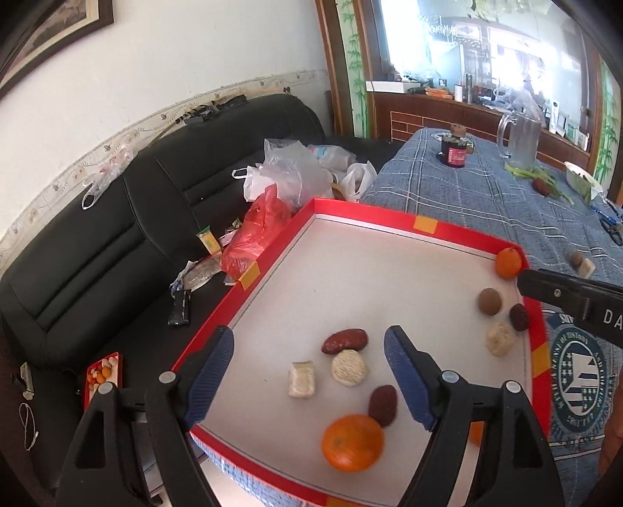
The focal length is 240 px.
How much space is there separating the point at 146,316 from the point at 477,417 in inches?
35.33

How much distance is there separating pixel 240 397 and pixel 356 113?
1.605m

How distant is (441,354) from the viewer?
153mm

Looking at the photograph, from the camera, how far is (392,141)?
3.798 feet

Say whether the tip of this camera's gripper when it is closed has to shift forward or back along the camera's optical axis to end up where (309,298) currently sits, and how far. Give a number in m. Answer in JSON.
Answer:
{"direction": "forward", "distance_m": 0.075}

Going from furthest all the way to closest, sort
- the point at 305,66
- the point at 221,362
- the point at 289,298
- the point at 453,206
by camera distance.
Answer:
the point at 305,66 → the point at 453,206 → the point at 289,298 → the point at 221,362

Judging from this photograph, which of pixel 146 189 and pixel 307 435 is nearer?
pixel 307 435

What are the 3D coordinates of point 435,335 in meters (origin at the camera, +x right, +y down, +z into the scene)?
(0.100, 0.057, 0.166)

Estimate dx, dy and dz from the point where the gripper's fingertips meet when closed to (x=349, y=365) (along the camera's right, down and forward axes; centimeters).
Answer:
(2.6, 2.9, 1.2)

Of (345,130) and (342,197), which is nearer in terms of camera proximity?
(342,197)

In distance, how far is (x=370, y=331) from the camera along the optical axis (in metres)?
0.177

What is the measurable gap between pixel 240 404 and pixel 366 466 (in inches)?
3.67

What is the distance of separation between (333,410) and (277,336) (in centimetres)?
7.2

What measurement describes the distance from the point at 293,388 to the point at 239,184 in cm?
91.8

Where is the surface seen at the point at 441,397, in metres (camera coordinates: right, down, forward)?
(0.045, 0.045, 0.063)

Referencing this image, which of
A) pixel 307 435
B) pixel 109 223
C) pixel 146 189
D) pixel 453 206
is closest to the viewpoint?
pixel 307 435

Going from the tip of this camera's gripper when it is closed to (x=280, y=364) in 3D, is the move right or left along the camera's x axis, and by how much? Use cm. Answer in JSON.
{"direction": "left", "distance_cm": 2.0}

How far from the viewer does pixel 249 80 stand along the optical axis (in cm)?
100.6

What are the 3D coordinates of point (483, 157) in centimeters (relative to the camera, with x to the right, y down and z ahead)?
(42.5, -26.0, 43.2)

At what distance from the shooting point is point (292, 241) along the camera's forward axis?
0.254 metres

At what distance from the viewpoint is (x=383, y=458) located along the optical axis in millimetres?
106

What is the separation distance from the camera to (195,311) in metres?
0.664

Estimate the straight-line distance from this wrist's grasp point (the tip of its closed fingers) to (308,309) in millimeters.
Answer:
66

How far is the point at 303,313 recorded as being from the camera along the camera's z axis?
19.4cm

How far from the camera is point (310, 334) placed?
0.179m

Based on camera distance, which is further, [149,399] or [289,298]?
[289,298]

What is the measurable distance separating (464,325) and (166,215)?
897mm
